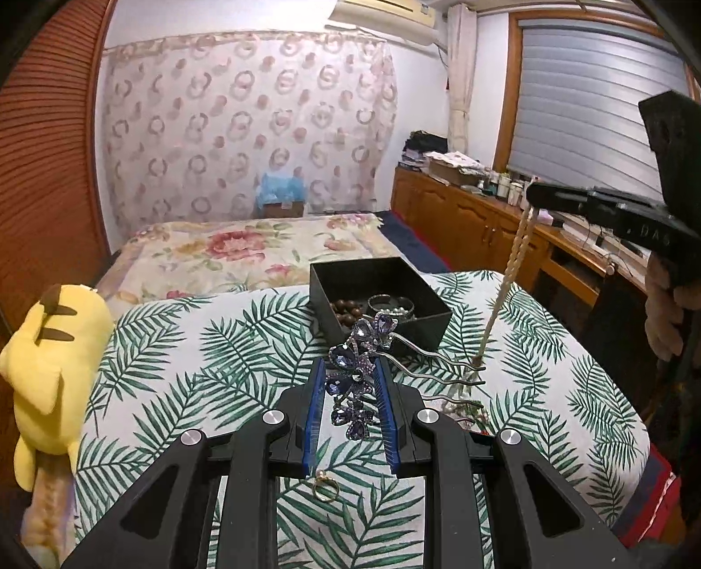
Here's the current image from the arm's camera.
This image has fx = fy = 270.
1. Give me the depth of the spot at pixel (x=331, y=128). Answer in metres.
1.88
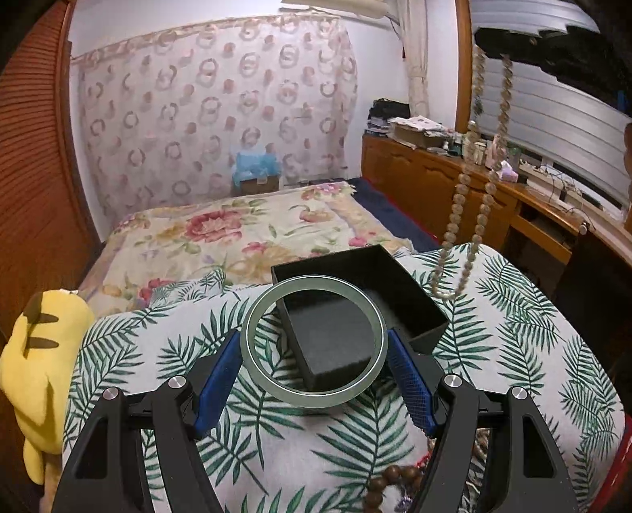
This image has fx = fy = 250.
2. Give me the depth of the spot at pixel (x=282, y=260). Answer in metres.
0.82
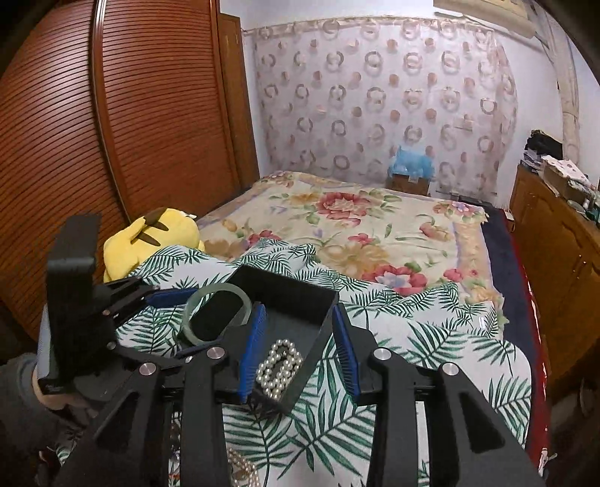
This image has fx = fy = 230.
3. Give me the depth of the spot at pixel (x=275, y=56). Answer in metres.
1.53
